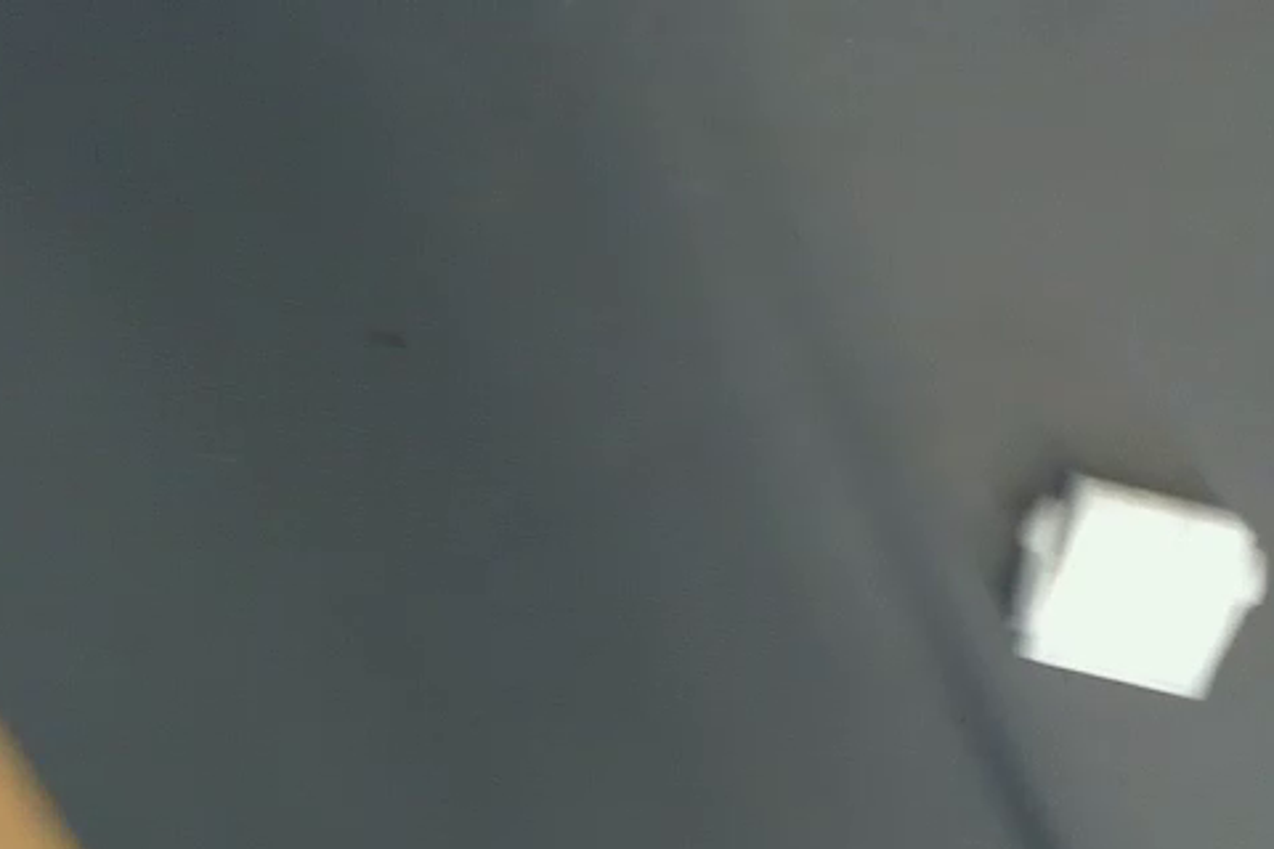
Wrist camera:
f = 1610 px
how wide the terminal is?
0.035 m
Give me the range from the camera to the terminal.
0.217 m
